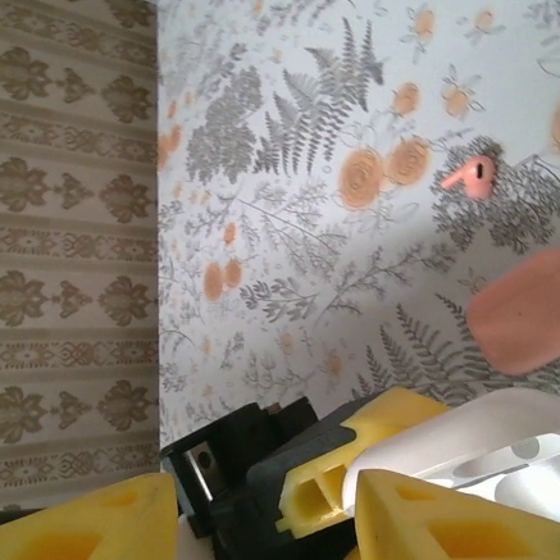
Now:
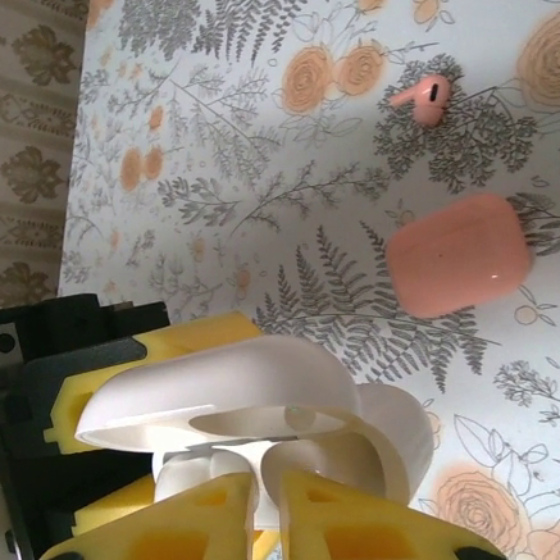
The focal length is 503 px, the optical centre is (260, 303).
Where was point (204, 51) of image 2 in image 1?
[264, 171]
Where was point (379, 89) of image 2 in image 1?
[429, 175]
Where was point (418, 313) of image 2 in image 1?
[511, 370]
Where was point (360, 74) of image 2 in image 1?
[409, 166]
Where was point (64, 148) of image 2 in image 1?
[149, 271]
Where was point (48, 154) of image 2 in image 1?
[136, 280]
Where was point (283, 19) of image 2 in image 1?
[330, 133]
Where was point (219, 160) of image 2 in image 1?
[293, 260]
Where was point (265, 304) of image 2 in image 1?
[360, 384]
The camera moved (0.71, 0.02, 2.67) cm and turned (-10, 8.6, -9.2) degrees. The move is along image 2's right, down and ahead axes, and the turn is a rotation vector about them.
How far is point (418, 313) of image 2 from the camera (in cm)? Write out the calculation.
Match in image 1: (511, 370)
Lens distortion: small
Without the rotation = (511, 370) rotated by (10, -8.6, 9.2) degrees = (414, 311)
Disparity in x = 414 - 418 = -4 px, too small to triangulate
Estimated depth: about 22.6 cm
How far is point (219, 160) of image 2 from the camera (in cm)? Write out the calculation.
Match in image 1: (293, 260)
Lens distortion: small
Without the rotation = (293, 260) rotated by (10, -8.6, 9.2) degrees = (231, 169)
Disparity in x = 231 - 219 = 12 px
Pixels from centre = 231 - 260 = -29 px
Depth = (focal length * move right - pixels from centre * move ahead) / disparity = (503 * 0.71 - (-29) * 2.67) / 12 = (357.13 - (-77.43)) / 12 = 434.56 / 12 = 36.2 cm
